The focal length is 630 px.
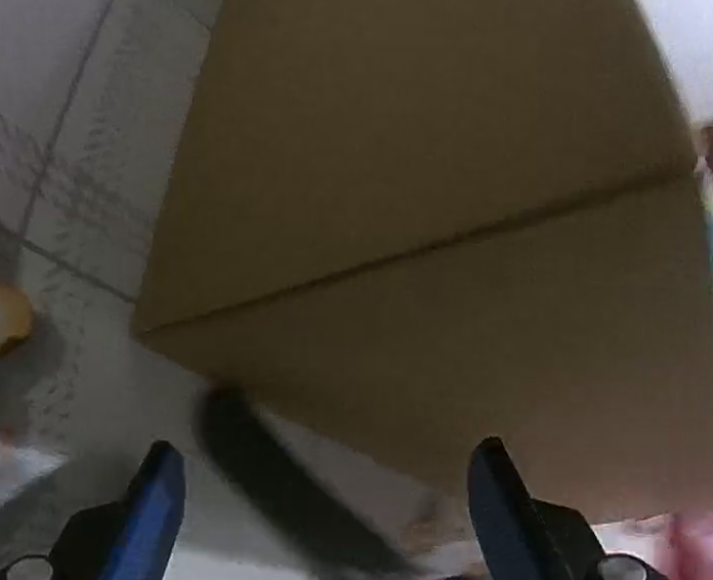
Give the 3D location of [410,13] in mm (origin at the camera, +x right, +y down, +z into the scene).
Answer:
(13, -64, 135)

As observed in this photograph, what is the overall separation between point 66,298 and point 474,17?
111 millimetres

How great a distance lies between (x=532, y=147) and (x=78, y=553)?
9.4 centimetres

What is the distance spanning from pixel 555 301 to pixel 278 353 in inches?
2.59

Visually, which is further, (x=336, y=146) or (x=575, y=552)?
(x=336, y=146)

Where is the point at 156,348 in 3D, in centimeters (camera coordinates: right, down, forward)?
(-5.1, 1.5, 15.5)

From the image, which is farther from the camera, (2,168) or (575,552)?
(2,168)

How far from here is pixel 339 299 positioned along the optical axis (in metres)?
0.12

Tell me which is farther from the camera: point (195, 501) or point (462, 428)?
point (462, 428)

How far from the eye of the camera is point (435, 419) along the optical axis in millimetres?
171

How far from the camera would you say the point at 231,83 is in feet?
0.59

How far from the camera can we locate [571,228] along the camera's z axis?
0.302 ft

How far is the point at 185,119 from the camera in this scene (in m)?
0.19

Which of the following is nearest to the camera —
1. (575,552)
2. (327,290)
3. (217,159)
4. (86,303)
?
(575,552)

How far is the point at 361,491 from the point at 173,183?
12.1 centimetres

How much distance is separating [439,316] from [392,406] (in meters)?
0.05

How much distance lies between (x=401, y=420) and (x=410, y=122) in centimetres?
9.1

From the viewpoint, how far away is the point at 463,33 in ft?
0.39

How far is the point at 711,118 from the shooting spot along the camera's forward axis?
2906mm

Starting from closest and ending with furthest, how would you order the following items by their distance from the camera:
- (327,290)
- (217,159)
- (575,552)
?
(575,552), (327,290), (217,159)

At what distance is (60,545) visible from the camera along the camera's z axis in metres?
0.08

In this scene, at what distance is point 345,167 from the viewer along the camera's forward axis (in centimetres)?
12.4

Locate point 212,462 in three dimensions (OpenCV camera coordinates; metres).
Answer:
(-0.039, 0.047, 0.164)
